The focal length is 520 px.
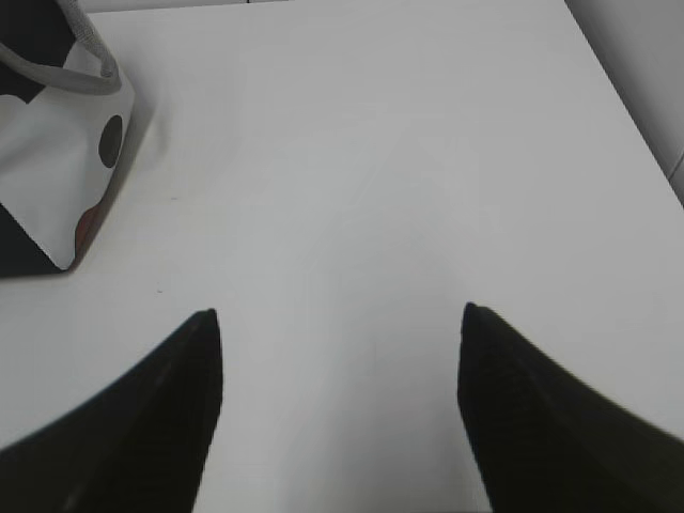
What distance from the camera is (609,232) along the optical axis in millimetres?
444

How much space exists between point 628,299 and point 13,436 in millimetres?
453

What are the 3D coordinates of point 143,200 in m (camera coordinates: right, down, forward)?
(-0.186, -0.034, 0.488)

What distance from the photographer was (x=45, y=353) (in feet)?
1.297

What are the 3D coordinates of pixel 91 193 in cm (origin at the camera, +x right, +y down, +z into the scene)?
(-21.6, -3.7, 45.2)

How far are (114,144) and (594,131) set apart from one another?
46.1 centimetres

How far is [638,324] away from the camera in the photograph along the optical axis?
391 millimetres

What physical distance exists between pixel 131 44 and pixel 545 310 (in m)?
0.571

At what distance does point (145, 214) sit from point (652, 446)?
0.467m

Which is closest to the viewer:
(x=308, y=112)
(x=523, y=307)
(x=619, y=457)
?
(x=619, y=457)

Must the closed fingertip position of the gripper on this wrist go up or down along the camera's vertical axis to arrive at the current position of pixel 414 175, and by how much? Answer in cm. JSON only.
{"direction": "up", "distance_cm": 8.3}

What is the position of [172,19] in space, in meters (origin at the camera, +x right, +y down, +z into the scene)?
(-0.224, -0.283, 0.689)

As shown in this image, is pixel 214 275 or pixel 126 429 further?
pixel 214 275

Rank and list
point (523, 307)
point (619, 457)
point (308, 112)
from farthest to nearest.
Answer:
point (308, 112) > point (523, 307) > point (619, 457)

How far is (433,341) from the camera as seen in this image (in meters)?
0.389

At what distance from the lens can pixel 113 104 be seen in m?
0.479

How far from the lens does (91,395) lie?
374 mm

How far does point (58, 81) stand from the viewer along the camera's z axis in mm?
394

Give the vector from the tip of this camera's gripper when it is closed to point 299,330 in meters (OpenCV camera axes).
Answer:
(-0.033, 0.046, 0.277)

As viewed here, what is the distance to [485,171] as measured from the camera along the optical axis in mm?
494

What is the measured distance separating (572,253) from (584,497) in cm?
40.0

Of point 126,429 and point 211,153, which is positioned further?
point 211,153

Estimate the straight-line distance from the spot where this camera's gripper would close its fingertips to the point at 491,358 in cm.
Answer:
3.6

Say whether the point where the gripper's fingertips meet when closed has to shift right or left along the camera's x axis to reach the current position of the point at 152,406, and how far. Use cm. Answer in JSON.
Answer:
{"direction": "left", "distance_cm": 2.8}

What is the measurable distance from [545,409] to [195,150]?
19.61 inches

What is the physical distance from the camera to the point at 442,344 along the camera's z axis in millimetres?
387

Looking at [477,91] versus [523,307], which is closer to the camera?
[523,307]
